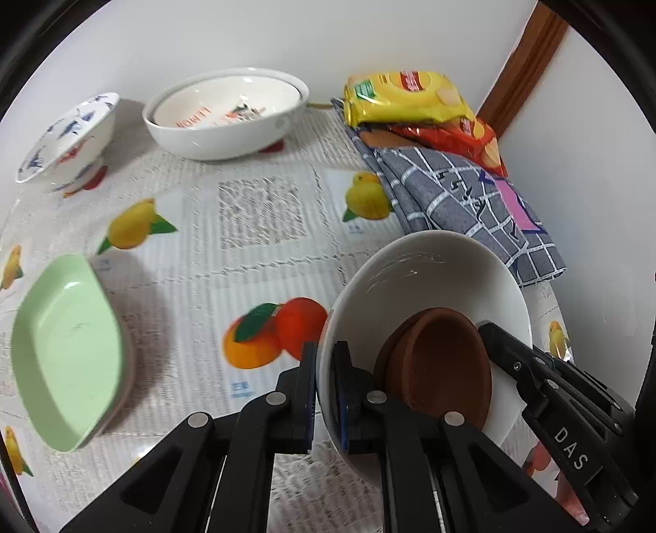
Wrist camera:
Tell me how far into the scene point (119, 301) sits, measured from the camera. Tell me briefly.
About 163 mm.
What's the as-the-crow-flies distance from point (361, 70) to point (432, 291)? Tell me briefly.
~401 mm
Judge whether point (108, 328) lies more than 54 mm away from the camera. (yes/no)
Yes.
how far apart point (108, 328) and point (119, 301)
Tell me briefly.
The distance is about 57 mm.
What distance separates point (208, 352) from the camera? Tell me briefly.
Approximately 167 mm.
